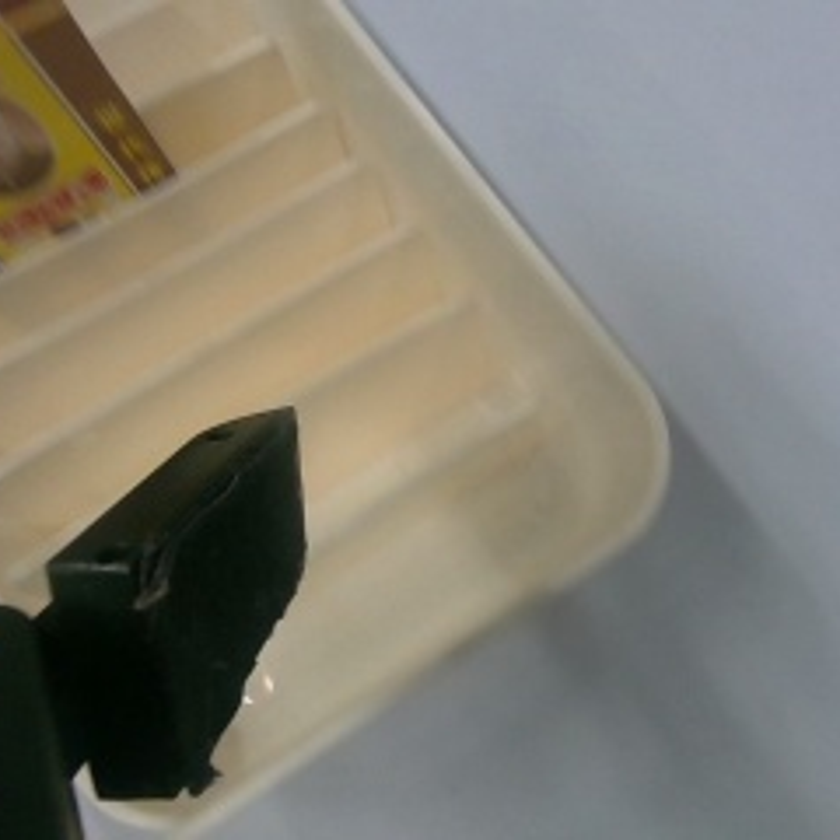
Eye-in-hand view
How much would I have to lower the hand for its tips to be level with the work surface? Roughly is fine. About 128 millimetres
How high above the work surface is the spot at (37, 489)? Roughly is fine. About 53 millimetres
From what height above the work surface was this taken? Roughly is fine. About 237 millimetres
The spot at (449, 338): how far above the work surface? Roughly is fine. About 58 millimetres
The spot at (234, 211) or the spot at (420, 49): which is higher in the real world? The spot at (234, 211)
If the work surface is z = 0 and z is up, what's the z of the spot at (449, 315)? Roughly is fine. About 62 millimetres
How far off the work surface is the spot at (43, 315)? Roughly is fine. About 59 millimetres
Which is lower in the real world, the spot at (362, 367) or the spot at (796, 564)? The spot at (796, 564)
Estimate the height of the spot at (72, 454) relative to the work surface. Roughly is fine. About 57 millimetres
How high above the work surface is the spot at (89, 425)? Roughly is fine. About 60 millimetres
